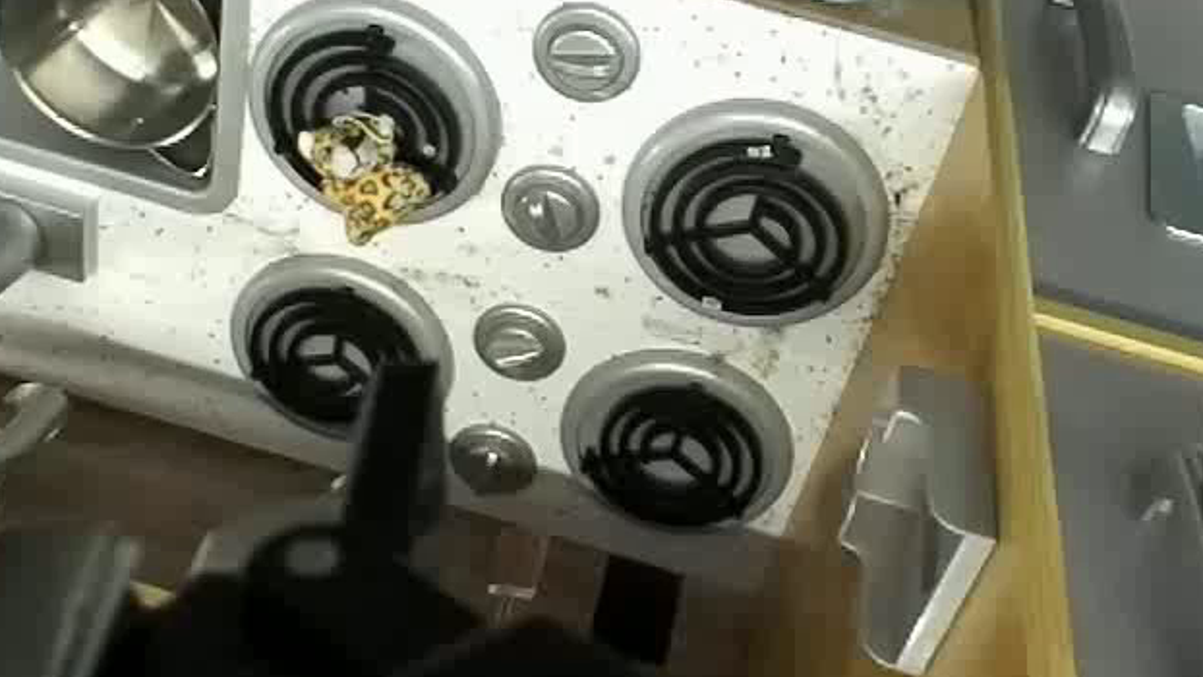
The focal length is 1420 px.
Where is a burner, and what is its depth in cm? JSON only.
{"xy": [753, 180], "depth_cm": 69.5}
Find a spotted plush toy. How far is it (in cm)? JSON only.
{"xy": [374, 186], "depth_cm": 73.0}
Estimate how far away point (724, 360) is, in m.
0.765
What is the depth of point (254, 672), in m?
0.105
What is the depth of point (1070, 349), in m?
0.483
